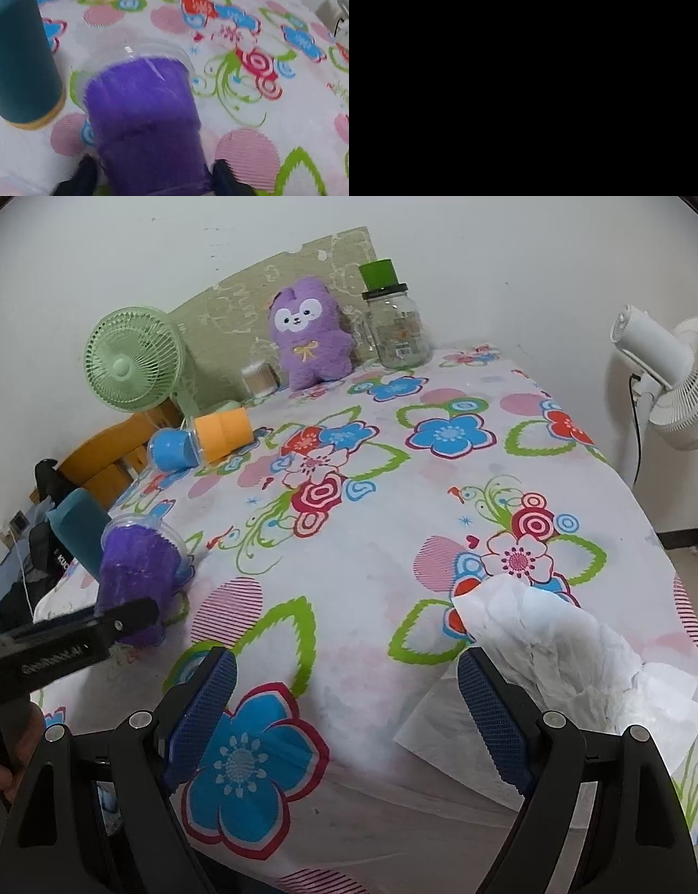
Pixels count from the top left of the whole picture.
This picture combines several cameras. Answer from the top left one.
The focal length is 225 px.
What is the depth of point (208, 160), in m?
0.154
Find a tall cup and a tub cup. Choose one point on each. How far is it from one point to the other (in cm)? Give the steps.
Tall cup: pixel (5, 52), depth ≈ 10.3 cm
Tub cup: pixel (148, 132), depth ≈ 10.2 cm
Gap in the image plane ≈ 9.0 cm
Depth gap = 10.3 − 10.2 = 0.1 cm
Total distance = √(gap in the image plane² + depth gap²) = √(9.0² + 0.1²) = 9.0 cm
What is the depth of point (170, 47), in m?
0.225
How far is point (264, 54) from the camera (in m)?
0.237
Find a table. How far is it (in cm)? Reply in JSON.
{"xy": [279, 111], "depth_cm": 18.7}
